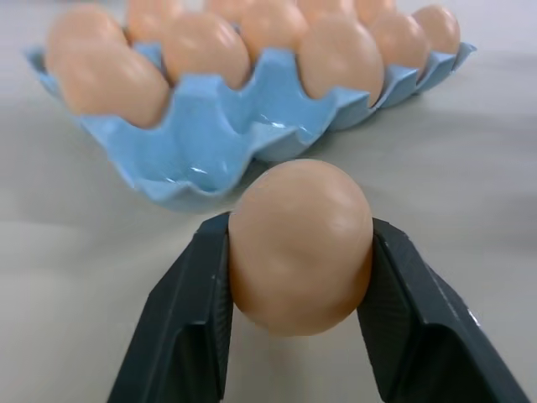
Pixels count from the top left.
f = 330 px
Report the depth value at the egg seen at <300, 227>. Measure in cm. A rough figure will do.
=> ~7 cm
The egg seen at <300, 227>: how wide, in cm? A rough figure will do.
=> ~3 cm
